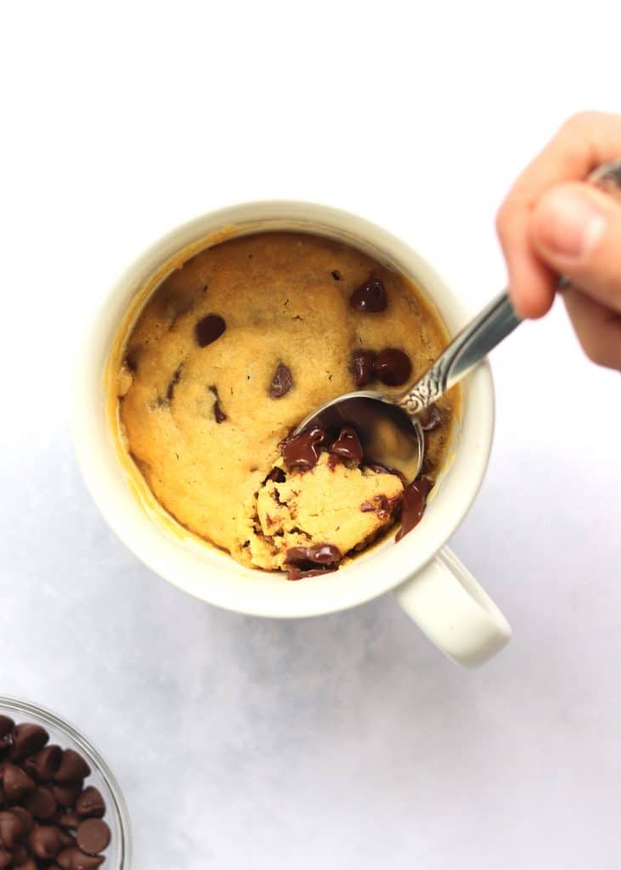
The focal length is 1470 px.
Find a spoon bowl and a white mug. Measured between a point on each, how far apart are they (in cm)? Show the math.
Spoon bowl: pixel (375, 429), depth ≈ 35.8 cm
White mug: pixel (372, 570), depth ≈ 33.0 cm
Offset across the image ≈ 3.2 cm
Depth offset = 35.8 − 33.0 = 2.8 cm
Total distance = √(offset across the image² + depth offset²) = √(3.2² + 2.8²) = 4.3 cm
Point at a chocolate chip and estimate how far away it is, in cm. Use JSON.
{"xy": [413, 505], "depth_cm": 35.0}
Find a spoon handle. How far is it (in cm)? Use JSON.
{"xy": [461, 355], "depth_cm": 31.9}
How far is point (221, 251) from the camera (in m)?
0.356
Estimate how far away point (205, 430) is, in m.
0.360
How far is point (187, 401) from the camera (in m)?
0.359
